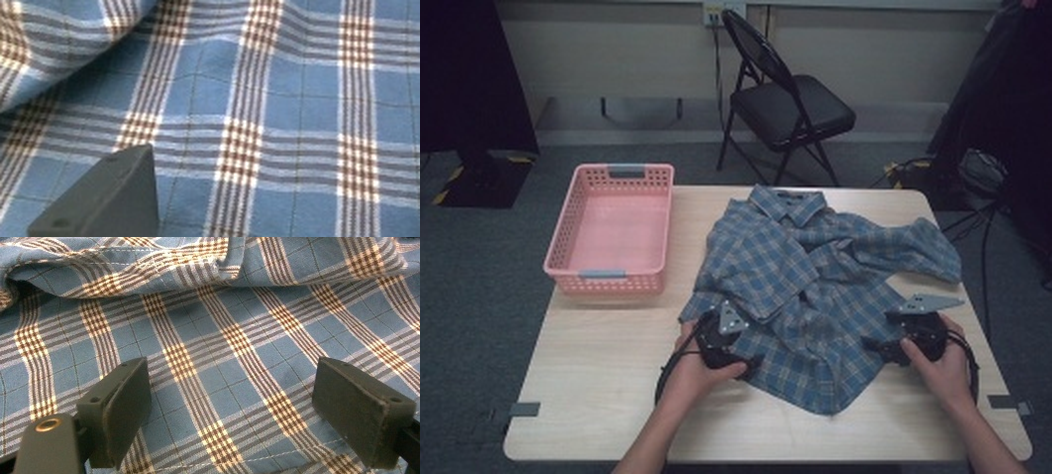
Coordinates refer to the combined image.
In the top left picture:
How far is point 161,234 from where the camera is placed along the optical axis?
0.099 metres

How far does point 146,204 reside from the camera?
91 millimetres

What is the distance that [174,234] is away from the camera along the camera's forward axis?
101 mm

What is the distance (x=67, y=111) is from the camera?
0.474ft

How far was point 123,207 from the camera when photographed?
3.07 inches

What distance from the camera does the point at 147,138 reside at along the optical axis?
0.126 m

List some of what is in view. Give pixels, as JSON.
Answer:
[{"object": "fabric", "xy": [341, 68]}]

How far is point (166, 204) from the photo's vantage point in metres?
0.113
